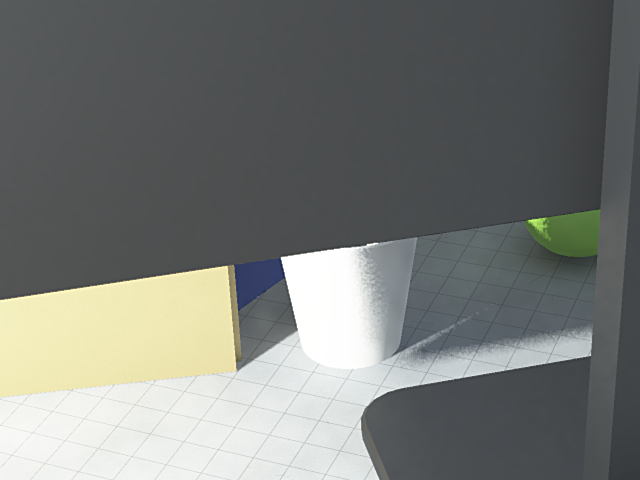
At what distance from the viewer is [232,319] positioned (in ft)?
2.362

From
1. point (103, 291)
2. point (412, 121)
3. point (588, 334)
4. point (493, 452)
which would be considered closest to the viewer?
point (412, 121)

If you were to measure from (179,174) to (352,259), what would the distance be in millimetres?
184

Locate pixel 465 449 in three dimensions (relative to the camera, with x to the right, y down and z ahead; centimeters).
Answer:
(6.6, 9.5, 64.9)

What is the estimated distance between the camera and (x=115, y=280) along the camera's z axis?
1.729 ft

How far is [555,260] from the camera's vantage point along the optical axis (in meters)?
0.807

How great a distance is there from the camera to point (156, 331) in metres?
0.708

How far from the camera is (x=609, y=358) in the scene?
0.573 metres

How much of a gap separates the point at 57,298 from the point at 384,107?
241mm

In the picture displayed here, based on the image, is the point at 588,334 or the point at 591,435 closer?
the point at 591,435

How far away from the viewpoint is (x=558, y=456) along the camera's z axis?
25.28 inches

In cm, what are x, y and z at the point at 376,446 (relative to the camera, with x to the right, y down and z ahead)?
(2.6, 9.4, 65.4)

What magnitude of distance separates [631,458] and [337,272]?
0.170 metres

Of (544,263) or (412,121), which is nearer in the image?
(412,121)

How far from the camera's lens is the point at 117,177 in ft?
1.664

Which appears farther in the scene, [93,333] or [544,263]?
[544,263]

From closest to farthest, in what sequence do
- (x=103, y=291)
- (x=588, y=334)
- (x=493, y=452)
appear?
(x=493, y=452) → (x=103, y=291) → (x=588, y=334)

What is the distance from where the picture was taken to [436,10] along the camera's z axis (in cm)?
50.4

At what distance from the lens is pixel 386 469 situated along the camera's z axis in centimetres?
63.9

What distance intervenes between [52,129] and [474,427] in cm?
26.6

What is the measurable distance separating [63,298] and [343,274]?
5.32 inches

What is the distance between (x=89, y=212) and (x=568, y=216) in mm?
341

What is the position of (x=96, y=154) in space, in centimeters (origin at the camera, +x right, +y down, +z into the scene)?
(-7.8, -3.0, 50.1)
